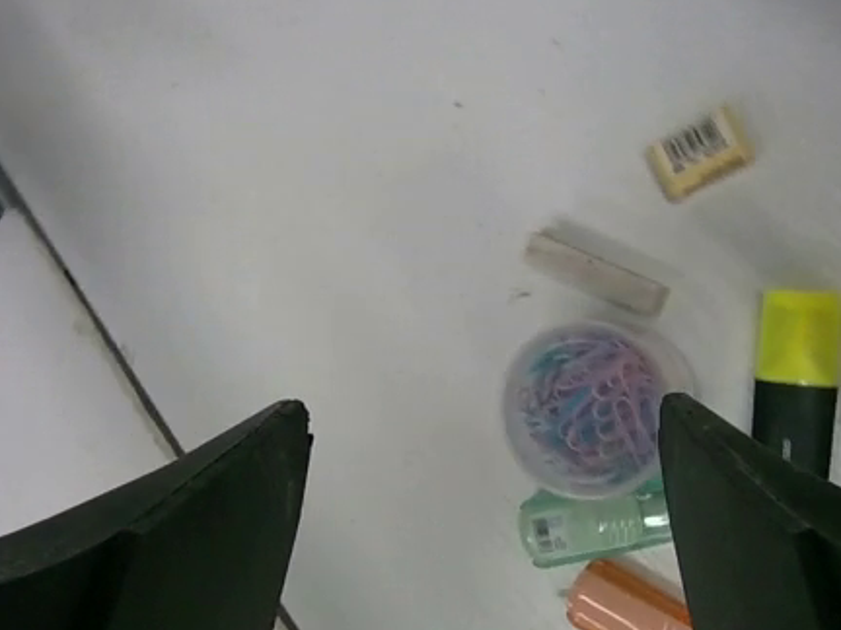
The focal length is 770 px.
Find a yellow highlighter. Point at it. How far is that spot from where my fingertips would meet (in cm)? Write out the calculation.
Where the fingertips would meet: pixel (483, 414), depth ≈ 14.9 cm
Yellow highlighter: pixel (799, 343), depth ≈ 26.1 cm
Forward = object depth - fingertip depth = 26.1 - 14.9 = 11.2 cm
Right of the fingertips ≈ 10.3 cm
Down from the fingertips ≈ -1.0 cm
Total distance = √(forward² + right² + down²) = √(11.2² + 10.3² + (-1.0)²) = 15.2 cm
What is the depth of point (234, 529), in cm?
10.8
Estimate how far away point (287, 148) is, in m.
0.363
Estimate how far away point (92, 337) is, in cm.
40.5
